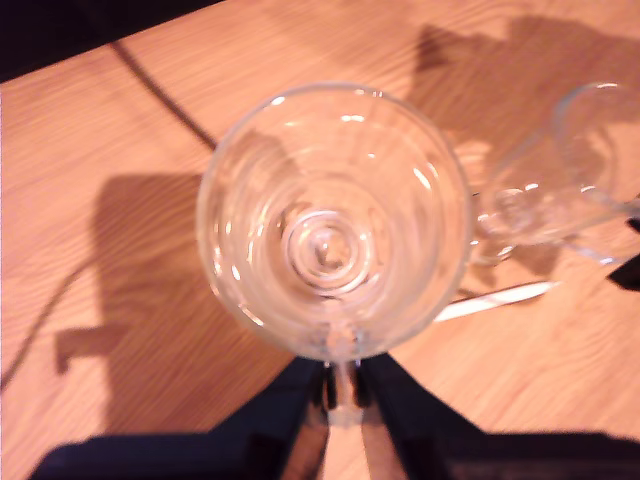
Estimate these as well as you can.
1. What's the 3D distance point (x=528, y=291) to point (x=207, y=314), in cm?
20.4 cm
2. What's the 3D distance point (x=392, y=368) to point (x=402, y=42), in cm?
29.8 cm
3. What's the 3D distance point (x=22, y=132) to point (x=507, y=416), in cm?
33.5 cm
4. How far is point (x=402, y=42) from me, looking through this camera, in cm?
33.8 cm
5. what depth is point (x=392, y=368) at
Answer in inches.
4.2 in
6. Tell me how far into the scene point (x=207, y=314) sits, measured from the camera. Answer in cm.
25.9 cm
